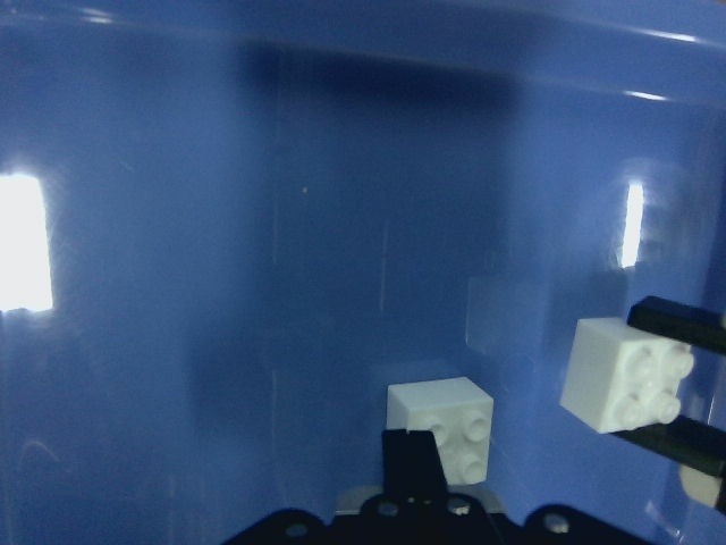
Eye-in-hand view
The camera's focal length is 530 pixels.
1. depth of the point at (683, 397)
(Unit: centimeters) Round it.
24 cm
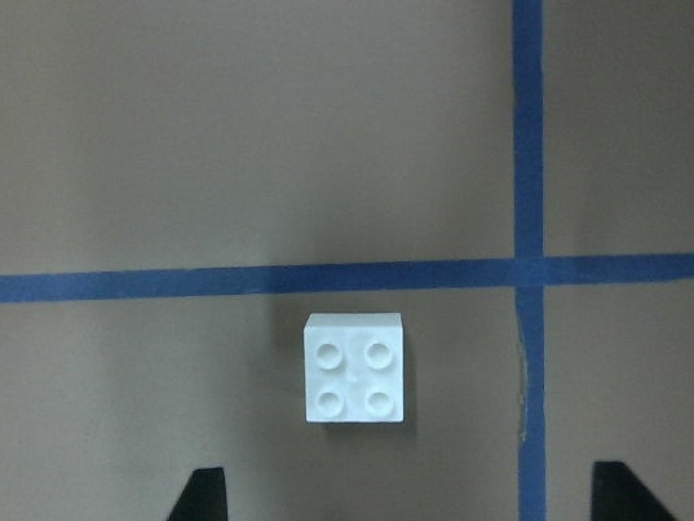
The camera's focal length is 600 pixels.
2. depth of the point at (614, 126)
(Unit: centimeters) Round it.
20 cm
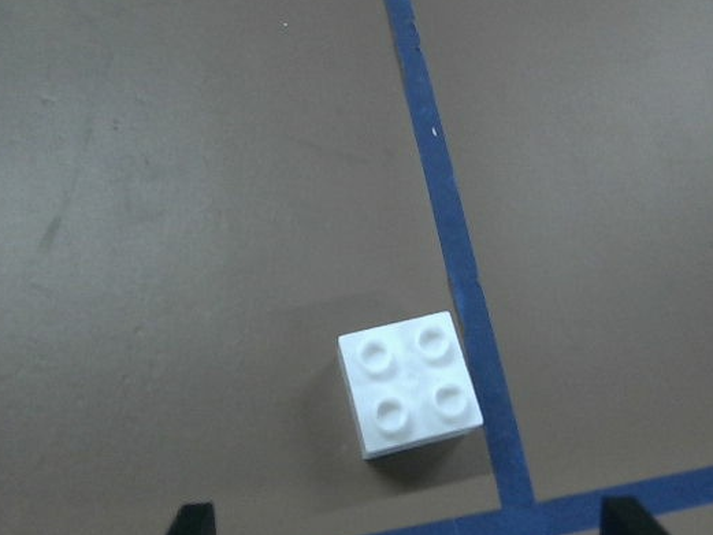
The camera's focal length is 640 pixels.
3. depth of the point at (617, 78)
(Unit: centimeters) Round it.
23 cm
